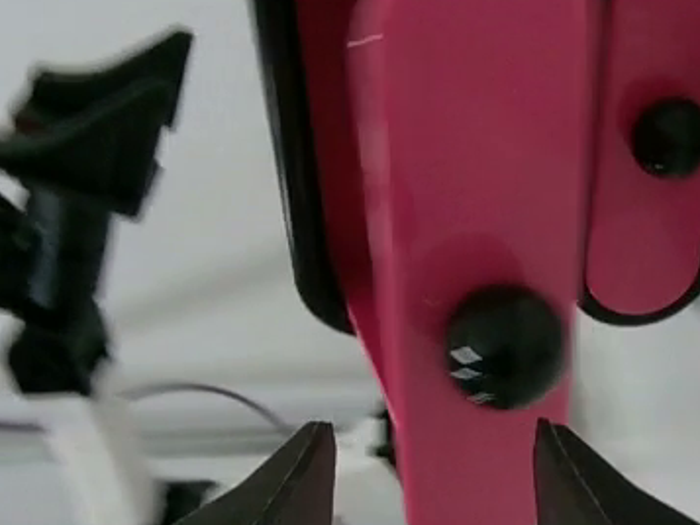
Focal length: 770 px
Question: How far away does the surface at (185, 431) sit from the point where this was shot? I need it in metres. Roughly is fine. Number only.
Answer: 1.12

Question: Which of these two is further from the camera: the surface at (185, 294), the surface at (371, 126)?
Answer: surface at (185, 294)

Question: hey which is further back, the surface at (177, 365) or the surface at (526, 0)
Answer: surface at (177, 365)

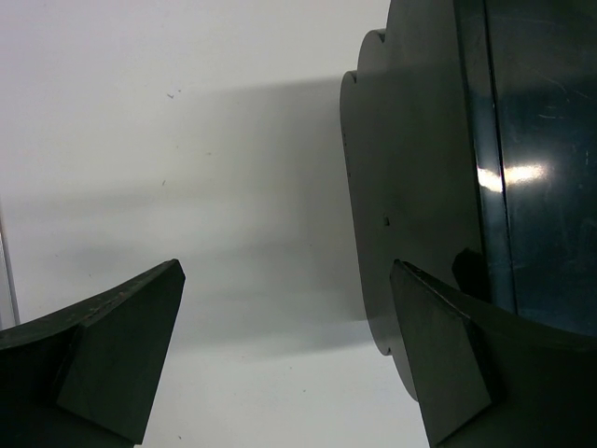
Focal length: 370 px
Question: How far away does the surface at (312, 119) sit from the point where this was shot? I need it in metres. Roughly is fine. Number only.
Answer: 0.28

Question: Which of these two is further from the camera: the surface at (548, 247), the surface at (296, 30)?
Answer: surface at (296, 30)

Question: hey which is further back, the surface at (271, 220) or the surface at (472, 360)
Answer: surface at (271, 220)

